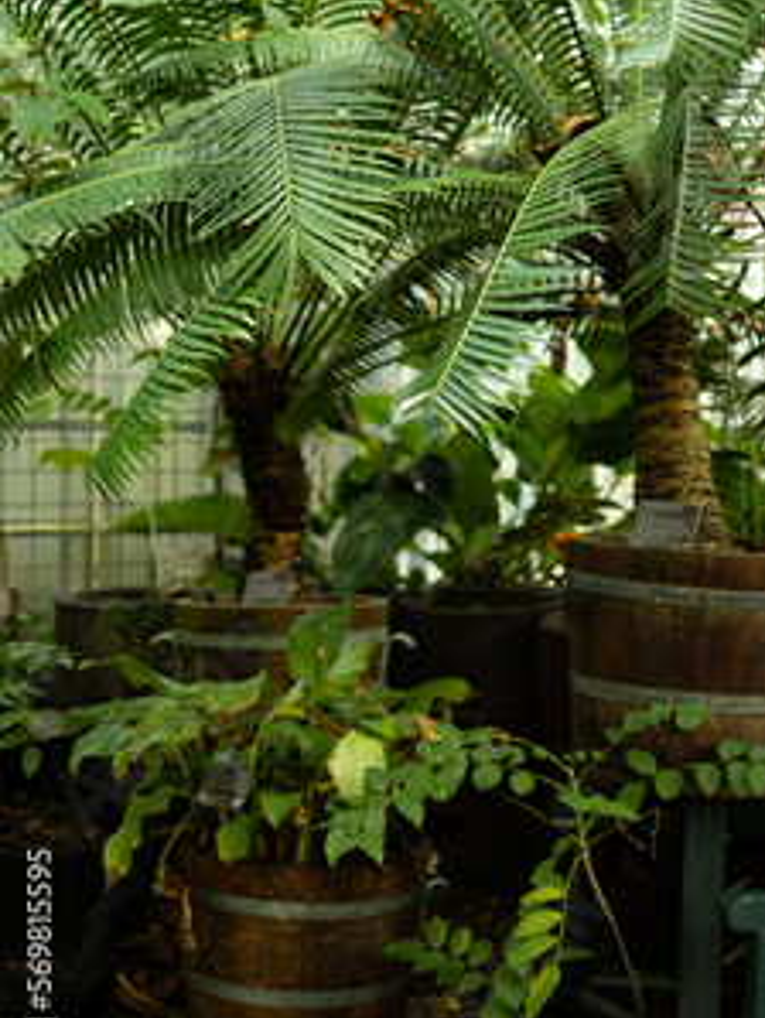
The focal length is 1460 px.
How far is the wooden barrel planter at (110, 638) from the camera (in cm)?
335.7
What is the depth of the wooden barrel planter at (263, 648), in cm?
261.7
